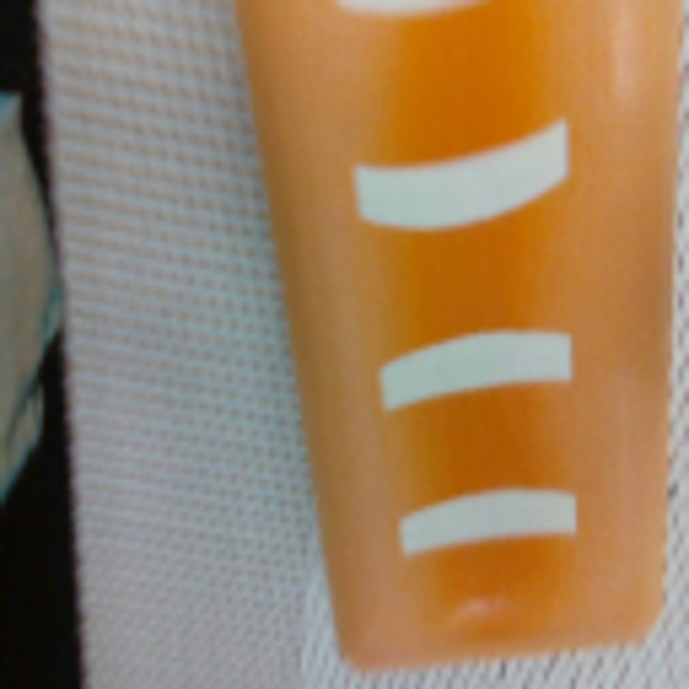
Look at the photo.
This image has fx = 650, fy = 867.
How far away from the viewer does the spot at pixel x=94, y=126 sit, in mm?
78 mm
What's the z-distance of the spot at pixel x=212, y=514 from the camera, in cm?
9.3 cm
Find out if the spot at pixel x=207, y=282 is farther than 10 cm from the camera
No
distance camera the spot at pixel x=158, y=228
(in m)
0.082 m
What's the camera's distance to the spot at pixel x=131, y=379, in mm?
87 mm
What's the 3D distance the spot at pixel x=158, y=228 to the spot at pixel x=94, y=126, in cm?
1.1 cm
